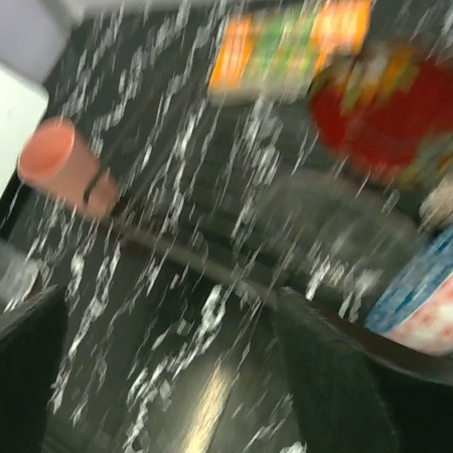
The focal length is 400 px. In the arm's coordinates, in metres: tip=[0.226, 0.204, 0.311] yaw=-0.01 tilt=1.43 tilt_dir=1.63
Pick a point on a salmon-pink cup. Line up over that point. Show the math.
Salmon-pink cup: pixel (61, 168)
Going straight down, the gripper lands at: (298, 407)
Offset right in the picture: about -0.207 m
Offset up in the picture: about 0.261 m
Picture right, in the arm's axes = (cos(yaw), sin(yaw)) = (cos(-0.01), sin(-0.01)) = (1.000, -0.010)
Picture up, in the arm's axes = (-sin(yaw), cos(yaw)) = (0.010, 1.000)
Move = offset right * picture right + offset up * picture up = -0.207 * (1.000, -0.010) + 0.261 * (0.010, 1.000) = (-0.204, 0.263) m
Target = tip + move = (0.226, 0.204) + (-0.204, 0.263) = (0.022, 0.467) m
Length of the move = sqrt((-0.204)^2 + 0.263^2) = 0.333 m
Lined up to begin with (within 0.02 m)? 0.333 >= 0.02, so no
